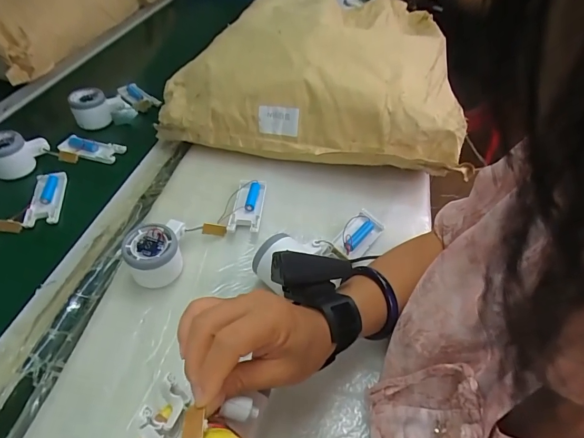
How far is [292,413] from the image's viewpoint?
1.142ft

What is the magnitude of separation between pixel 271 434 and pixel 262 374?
0.114m

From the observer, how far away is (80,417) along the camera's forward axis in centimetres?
34.0

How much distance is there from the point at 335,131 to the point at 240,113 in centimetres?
14.3

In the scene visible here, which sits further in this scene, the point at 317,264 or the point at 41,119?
the point at 41,119

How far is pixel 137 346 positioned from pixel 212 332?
0.195 m

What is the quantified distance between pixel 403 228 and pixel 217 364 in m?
0.362

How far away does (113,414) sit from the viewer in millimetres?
349

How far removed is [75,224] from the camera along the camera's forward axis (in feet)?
1.679

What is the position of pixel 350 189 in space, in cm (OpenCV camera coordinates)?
(8.8, -4.4, 56.1)

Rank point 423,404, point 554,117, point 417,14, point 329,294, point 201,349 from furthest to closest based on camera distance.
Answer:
point 417,14, point 554,117, point 329,294, point 423,404, point 201,349

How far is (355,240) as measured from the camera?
46.6 cm

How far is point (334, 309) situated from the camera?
12.23 inches

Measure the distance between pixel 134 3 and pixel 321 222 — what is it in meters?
0.866

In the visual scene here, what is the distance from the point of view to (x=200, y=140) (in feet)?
1.948

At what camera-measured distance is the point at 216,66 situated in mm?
576

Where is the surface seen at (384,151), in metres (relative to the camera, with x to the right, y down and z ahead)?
(0.127, -0.092, 0.515)

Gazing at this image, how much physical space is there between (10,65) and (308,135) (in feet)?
1.901

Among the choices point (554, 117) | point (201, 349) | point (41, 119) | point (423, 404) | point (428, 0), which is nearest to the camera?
point (201, 349)

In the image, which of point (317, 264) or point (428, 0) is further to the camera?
point (428, 0)

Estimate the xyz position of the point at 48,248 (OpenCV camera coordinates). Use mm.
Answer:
(-323, 39, 498)

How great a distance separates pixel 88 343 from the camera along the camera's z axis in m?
0.386
